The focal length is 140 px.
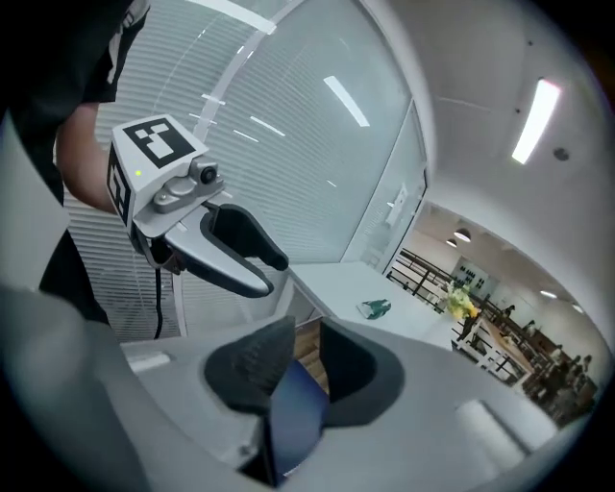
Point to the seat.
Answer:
(293, 413)

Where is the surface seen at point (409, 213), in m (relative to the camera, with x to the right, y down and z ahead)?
(1.825, -0.560, 2.286)

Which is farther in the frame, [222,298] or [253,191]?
[222,298]

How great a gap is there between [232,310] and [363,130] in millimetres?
1371

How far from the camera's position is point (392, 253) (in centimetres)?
266.3

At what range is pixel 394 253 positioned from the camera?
9.121 ft

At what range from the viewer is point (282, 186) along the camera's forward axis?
62.8 cm

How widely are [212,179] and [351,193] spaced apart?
958mm

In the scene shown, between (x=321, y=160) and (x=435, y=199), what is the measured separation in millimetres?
3154

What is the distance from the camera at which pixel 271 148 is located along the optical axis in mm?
512

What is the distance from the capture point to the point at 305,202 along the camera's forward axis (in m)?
0.747

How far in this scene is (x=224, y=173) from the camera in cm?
45.6

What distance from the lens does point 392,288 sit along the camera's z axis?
1.097m

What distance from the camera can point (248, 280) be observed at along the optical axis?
0.361 ft

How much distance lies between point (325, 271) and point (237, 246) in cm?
81.2

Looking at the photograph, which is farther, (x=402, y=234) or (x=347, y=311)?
(x=402, y=234)

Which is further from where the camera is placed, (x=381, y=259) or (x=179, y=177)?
(x=381, y=259)

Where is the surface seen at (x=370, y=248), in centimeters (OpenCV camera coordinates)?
(72.6, 4.3, 163.2)
